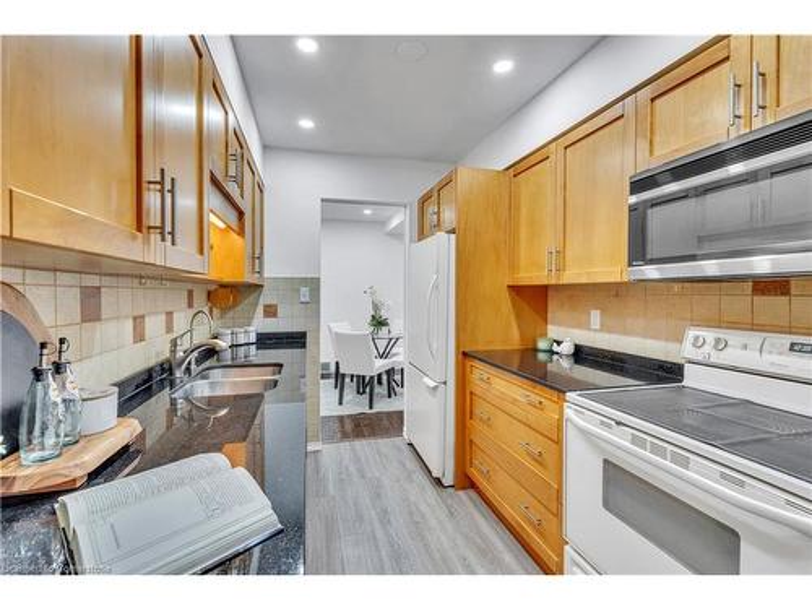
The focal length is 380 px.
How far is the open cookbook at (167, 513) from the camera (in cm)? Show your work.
Endpoints: (69, 558), (268, 497)
True size ≈ 31.0 cm
Size in the image = sqrt((268 - 69)^2 + (558 - 497)^2) = 208 px
Depth = focal length * true size / size in the image = 380 * 31.0 / 208 = 56.6 cm
